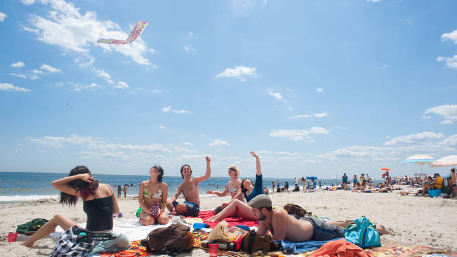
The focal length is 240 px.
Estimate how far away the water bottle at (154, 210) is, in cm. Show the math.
Opposite edges: (156, 201), (153, 216)
True size: about 34.3 cm
Size in the image = sqrt((156 - 153)^2 + (216 - 201)^2) = 15 px
Distance = focal length * true size / size in the image = 240 * 34.3 / 15 = 548.8 cm
